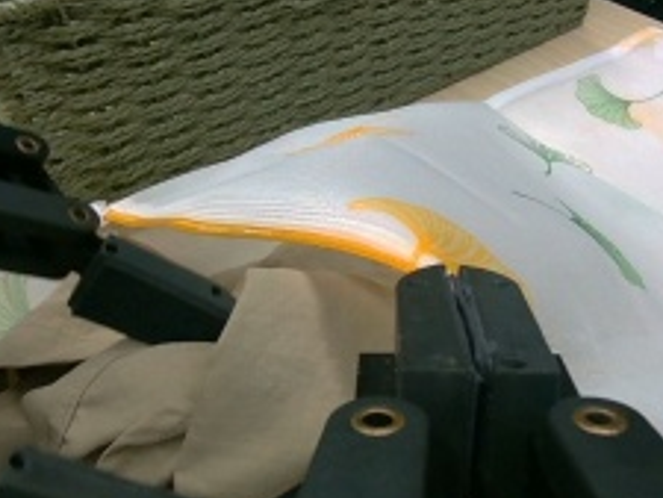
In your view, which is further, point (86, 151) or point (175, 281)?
point (86, 151)

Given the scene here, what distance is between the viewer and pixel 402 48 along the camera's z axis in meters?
0.367

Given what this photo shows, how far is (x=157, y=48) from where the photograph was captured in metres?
0.283

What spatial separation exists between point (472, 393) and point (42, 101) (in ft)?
0.799

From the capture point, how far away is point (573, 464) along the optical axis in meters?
0.064

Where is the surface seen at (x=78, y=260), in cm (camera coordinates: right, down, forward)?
(-6.0, 0.3, 16.0)

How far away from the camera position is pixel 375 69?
36.4cm

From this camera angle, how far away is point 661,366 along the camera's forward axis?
24.2cm

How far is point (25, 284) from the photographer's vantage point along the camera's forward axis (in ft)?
1.007

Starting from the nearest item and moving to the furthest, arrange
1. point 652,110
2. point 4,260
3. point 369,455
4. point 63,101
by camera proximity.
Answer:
point 369,455 < point 4,260 < point 63,101 < point 652,110

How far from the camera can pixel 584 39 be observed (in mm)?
443

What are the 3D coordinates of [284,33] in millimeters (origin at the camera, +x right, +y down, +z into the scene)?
(-21, -103, 316)

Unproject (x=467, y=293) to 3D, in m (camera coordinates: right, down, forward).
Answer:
(0.024, 0.008, 0.109)

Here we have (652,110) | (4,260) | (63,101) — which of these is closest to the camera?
(4,260)

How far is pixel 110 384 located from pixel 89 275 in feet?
0.086

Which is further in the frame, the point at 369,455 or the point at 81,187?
the point at 81,187

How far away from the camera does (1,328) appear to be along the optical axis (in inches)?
11.39

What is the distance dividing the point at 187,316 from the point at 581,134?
27.7cm

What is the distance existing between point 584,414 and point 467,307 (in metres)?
0.033

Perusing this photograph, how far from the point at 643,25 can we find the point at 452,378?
466mm

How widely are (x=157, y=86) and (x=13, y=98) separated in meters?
0.058

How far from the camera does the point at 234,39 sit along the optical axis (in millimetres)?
302

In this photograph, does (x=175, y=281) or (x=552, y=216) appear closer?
(x=175, y=281)
